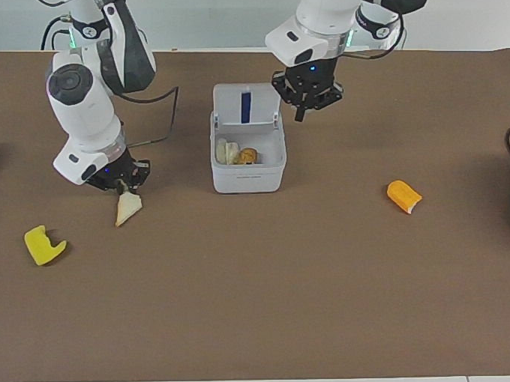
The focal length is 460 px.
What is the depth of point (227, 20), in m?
1.953
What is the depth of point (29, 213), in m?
0.955
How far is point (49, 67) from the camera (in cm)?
76.9
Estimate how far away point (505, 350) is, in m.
0.819
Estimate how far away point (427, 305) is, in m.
0.861
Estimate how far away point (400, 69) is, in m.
1.211
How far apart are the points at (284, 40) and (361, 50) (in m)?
0.766
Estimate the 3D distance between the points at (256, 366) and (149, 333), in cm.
19.8
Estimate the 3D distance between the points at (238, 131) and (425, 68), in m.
0.548
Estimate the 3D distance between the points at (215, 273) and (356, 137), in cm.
46.2
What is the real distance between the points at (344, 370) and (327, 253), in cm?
21.2
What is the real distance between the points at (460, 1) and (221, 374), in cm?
178.5
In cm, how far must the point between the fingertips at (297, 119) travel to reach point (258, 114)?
11.8
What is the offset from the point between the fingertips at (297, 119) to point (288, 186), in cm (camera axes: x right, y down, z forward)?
-0.2, 14.0, 13.2
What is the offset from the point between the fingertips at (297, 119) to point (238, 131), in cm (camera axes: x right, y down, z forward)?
-11.0, 1.9, 17.0
